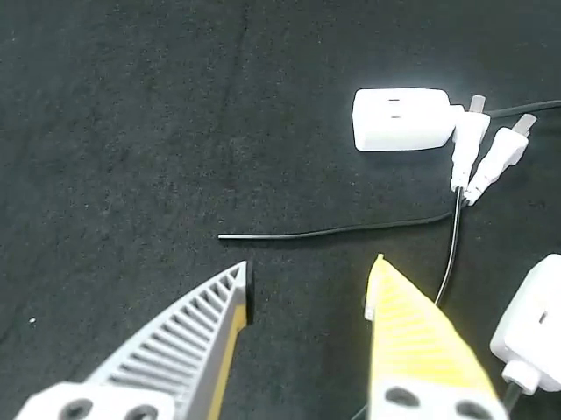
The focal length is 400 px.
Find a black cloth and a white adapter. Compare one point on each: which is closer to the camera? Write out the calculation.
Black cloth: pixel (166, 124), depth ~ 23.9 cm
White adapter: pixel (527, 339), depth ~ 15.1 cm
Depths: 15.1 < 23.9
Answer: white adapter
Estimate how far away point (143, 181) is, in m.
0.22
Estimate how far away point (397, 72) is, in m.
0.24
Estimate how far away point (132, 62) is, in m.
0.26
